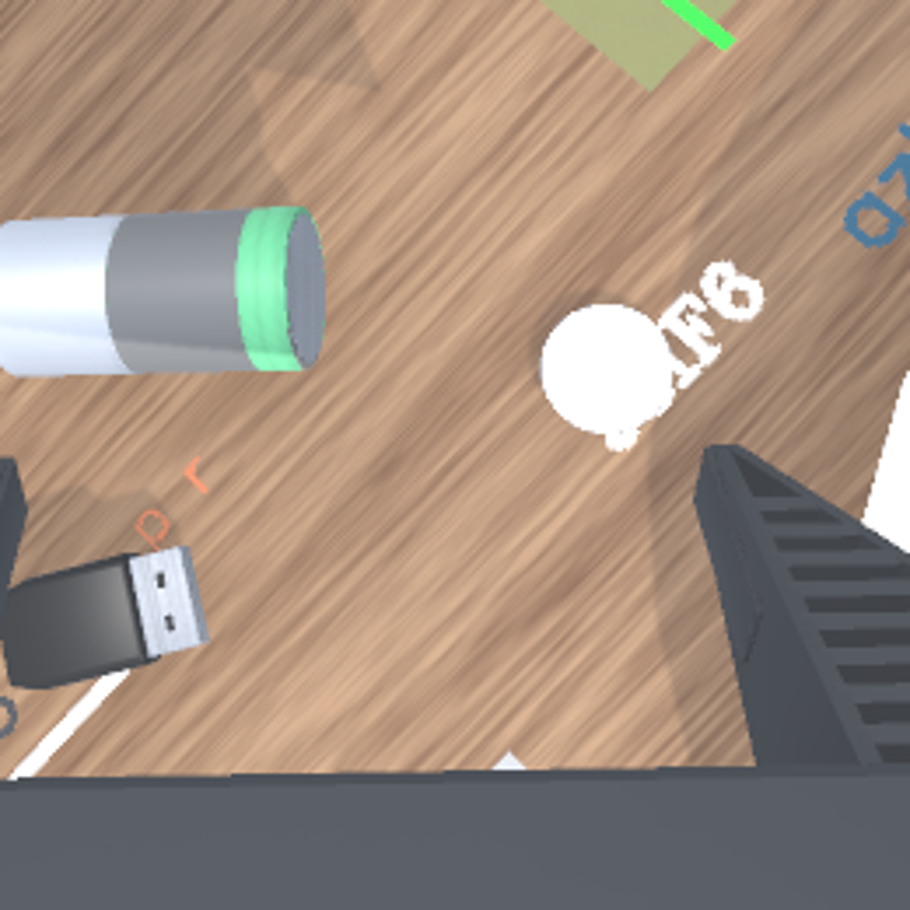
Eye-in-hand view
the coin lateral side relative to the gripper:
right
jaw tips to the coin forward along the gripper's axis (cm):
5.1
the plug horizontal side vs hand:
left
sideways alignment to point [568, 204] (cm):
right 3.5
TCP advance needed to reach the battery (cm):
5.3
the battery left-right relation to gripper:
left
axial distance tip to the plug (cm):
3.1
